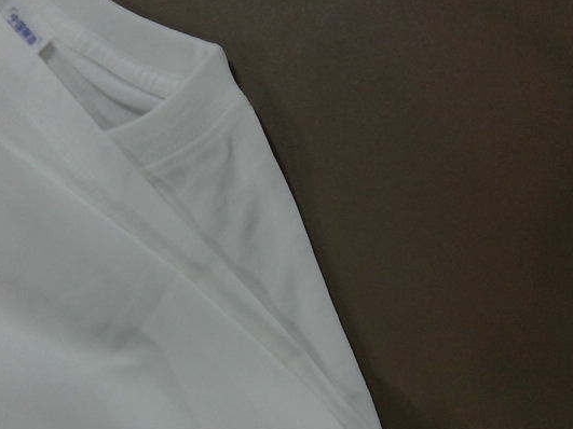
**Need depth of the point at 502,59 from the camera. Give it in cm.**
About 17.6 cm.

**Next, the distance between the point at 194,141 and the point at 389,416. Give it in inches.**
About 5.1 in.

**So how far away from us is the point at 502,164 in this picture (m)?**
Close to 0.177 m.

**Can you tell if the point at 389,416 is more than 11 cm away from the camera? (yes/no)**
Yes

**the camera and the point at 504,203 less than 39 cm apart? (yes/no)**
Yes

